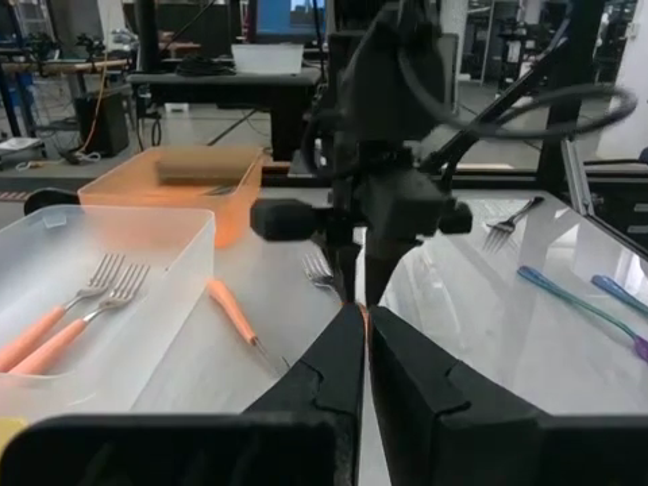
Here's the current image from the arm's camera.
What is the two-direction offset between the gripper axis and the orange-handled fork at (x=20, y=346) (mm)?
Left: 247 mm and down: 131 mm

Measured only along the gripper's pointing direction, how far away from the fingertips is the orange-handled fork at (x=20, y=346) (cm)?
About 19.1 cm

